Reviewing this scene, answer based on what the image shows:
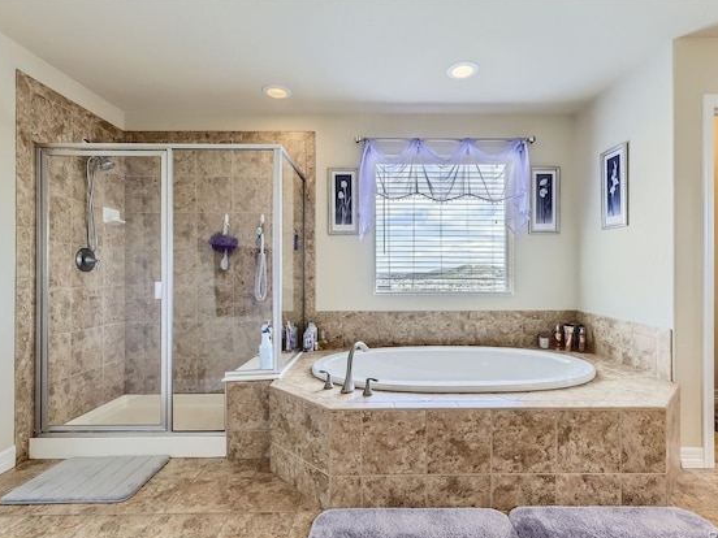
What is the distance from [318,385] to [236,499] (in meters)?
0.65

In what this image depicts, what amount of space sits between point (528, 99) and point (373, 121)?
1.14 m

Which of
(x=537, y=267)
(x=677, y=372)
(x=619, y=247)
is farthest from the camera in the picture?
(x=537, y=267)

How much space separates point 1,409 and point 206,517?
4.51 ft

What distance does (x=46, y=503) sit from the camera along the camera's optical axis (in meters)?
1.99

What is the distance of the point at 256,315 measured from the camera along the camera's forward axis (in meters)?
2.82

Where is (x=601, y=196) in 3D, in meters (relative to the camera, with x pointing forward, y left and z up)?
(2.81, -1.70, 0.51)

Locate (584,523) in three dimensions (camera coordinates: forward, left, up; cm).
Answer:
(162, -92, -103)

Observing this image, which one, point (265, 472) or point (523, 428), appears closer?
point (523, 428)

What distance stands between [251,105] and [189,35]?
3.00 feet

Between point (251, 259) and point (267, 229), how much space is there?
27 cm

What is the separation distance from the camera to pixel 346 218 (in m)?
3.22

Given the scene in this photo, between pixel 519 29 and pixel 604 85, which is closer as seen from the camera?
pixel 519 29

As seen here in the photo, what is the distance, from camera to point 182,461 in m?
2.41

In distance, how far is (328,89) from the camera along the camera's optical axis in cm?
279

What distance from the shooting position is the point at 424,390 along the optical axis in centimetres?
203

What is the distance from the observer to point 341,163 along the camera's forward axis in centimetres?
323

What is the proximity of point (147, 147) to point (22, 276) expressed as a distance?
102 centimetres

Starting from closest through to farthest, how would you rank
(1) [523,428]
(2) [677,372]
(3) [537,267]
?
(1) [523,428] → (2) [677,372] → (3) [537,267]

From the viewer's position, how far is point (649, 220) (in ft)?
7.66

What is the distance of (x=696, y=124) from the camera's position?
2152mm

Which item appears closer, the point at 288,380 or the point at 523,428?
the point at 523,428

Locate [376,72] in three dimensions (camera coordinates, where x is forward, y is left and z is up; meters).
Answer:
(2.54, -0.11, 1.22)
